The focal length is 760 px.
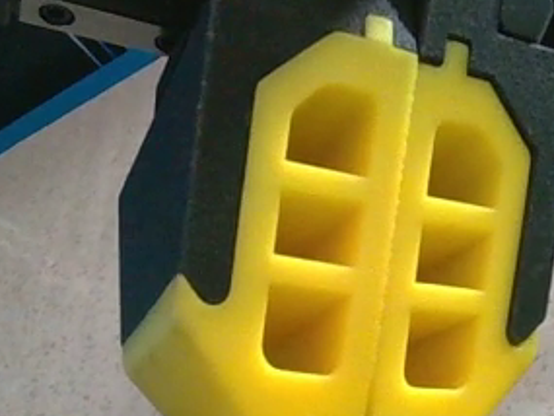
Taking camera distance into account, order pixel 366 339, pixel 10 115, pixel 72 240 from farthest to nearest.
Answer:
1. pixel 10 115
2. pixel 72 240
3. pixel 366 339

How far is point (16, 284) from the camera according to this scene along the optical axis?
60.5cm

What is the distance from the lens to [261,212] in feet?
0.28

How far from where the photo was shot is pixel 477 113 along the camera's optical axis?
9.7cm

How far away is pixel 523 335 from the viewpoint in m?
0.10

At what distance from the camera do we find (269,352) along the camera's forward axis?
0.10 meters

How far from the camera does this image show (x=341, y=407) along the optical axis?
0.289 feet

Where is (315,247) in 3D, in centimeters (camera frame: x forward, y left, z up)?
(9.5, -0.5, -0.5)

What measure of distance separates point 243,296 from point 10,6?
0.07 meters

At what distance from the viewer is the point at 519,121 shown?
0.10 metres

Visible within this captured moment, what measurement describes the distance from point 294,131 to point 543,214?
1.39 inches

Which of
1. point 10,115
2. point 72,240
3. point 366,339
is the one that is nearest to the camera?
point 366,339

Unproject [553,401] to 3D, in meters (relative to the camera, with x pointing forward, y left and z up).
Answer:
(0.288, -0.110, -0.077)

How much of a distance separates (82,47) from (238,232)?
0.74 m

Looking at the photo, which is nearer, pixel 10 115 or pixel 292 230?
pixel 292 230

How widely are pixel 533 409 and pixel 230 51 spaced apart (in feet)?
0.83

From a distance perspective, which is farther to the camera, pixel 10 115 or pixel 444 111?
pixel 10 115

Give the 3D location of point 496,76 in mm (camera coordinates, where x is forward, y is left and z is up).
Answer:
(97, -28, 17)

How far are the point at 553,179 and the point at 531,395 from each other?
22.2 cm

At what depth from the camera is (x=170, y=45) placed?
0.13 metres

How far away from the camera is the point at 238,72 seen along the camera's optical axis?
86 millimetres

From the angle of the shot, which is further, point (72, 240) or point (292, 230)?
point (72, 240)
